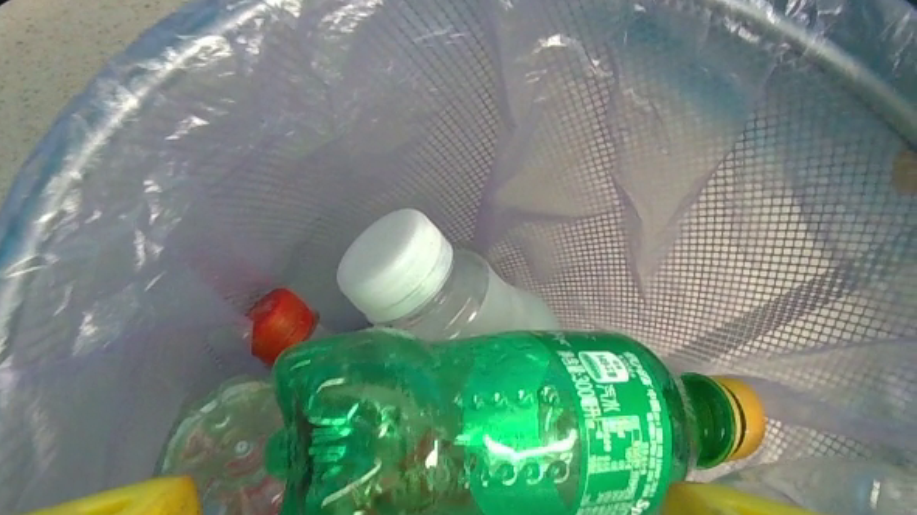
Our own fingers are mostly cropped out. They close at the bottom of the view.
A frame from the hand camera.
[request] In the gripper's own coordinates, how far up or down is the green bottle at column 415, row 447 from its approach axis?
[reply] 25 millimeters down
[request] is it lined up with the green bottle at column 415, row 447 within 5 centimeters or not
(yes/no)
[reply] yes
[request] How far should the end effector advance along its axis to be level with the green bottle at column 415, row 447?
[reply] approximately 43 millimeters
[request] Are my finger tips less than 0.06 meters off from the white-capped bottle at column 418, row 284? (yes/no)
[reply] no
